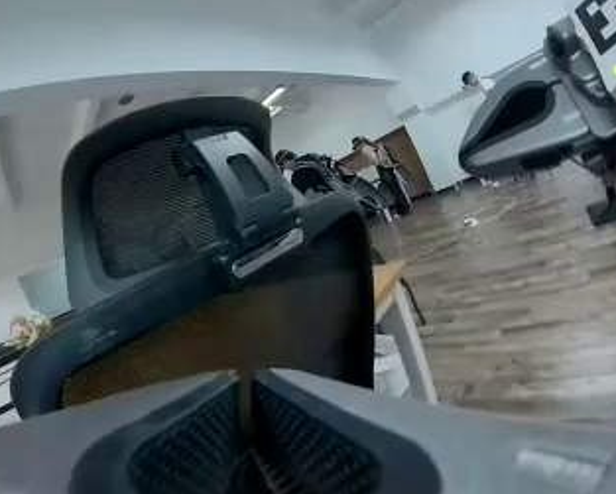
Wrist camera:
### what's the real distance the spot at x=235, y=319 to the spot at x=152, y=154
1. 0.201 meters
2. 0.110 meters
1

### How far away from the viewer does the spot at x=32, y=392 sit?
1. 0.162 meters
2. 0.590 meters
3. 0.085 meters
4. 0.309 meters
1

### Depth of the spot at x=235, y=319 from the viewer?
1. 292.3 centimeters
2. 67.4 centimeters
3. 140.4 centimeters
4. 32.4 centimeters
4

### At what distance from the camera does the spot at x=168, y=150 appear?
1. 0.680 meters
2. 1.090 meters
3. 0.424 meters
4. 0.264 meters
4

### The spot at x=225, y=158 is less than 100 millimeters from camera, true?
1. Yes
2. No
2

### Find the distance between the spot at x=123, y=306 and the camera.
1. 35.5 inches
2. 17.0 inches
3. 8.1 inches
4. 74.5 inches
3

